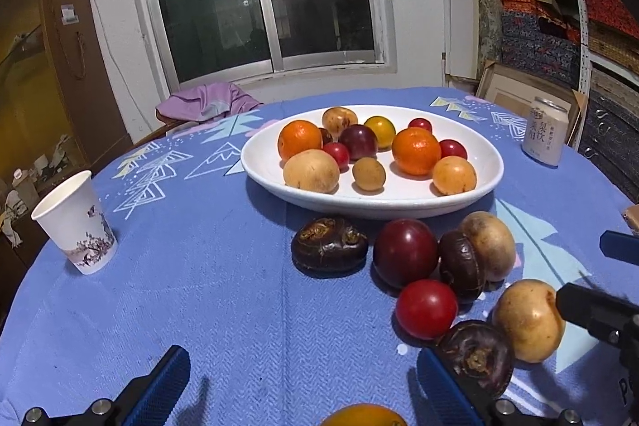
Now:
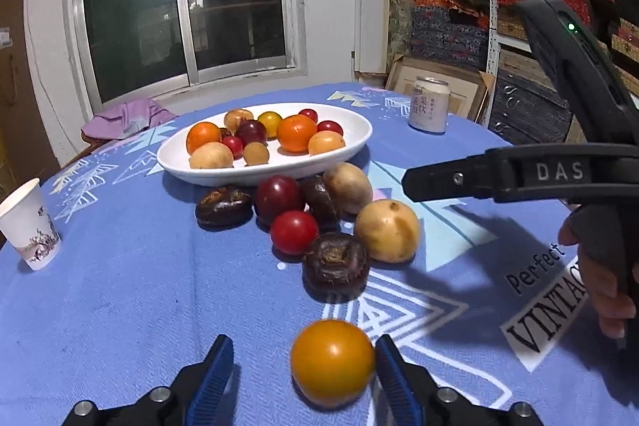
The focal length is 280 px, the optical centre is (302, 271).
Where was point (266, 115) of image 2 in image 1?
[375, 120]
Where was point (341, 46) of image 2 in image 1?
[431, 46]
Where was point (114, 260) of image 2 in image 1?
[179, 290]
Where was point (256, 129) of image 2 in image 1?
[365, 137]
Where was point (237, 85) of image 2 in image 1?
[324, 77]
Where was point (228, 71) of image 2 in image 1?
[315, 61]
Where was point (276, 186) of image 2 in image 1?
[408, 237]
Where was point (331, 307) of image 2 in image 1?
hidden
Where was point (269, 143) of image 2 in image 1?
[379, 156]
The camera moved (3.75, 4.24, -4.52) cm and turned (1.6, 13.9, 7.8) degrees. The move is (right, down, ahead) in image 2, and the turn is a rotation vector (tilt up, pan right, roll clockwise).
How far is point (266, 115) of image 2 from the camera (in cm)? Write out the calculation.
Same point in image 1: (375, 120)
Lens distortion: too large to triangulate
Estimated depth: about 31.5 cm
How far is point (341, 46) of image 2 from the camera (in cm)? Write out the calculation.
Same point in image 1: (431, 46)
Lens distortion: too large to triangulate
Estimated depth: about 114.9 cm
